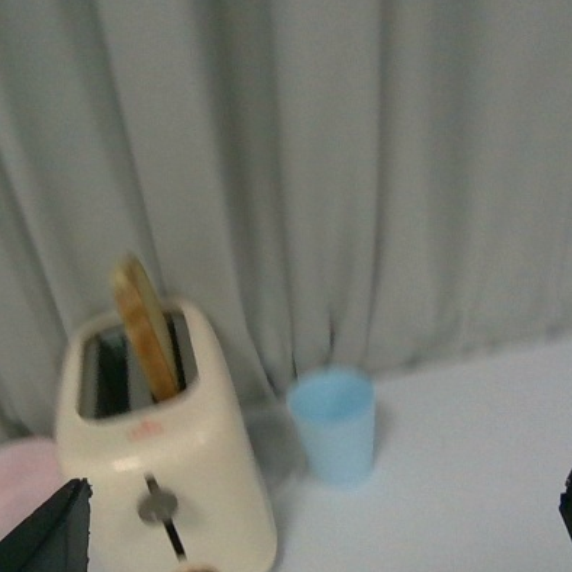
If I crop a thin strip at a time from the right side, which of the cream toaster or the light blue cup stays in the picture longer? the cream toaster
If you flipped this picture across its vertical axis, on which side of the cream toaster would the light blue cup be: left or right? left
